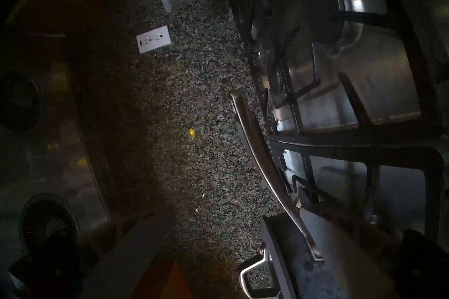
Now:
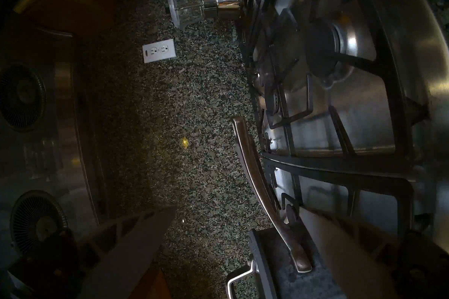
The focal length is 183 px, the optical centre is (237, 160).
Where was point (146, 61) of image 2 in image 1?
[141, 52]
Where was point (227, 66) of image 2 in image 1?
[225, 48]
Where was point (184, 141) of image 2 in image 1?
[188, 130]
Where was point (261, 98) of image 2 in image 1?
[263, 77]
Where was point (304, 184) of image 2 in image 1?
[316, 164]
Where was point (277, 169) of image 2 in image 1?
[286, 151]
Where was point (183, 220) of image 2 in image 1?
[196, 210]
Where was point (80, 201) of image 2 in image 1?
[89, 200]
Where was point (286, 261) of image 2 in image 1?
[301, 249]
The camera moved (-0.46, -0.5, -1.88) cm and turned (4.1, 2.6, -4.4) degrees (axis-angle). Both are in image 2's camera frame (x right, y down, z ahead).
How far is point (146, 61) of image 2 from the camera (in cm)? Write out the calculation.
In image 1: (141, 52)
Lens distortion: too large to triangulate
Estimated depth: about 58.8 cm
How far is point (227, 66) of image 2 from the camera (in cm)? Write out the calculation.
In image 1: (225, 48)
Lens distortion: too large to triangulate
Estimated depth: about 61.2 cm
